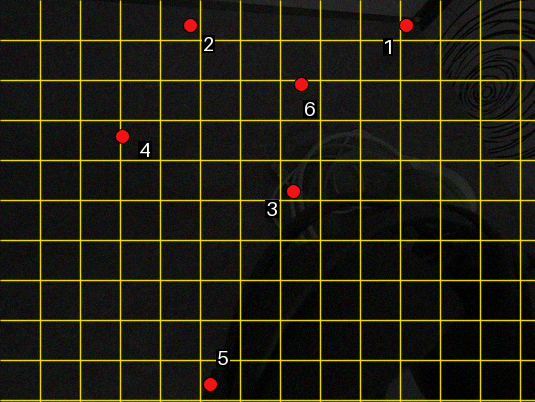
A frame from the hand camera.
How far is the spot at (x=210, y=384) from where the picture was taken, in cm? 8.1 cm.
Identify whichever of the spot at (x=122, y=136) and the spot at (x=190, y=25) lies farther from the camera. The spot at (x=190, y=25).
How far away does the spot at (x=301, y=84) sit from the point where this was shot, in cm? 47.2 cm.
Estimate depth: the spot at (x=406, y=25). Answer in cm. 67.5 cm.
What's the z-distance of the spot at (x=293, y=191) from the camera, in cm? 38.4 cm.
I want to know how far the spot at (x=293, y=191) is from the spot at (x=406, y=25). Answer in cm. 51.5 cm.
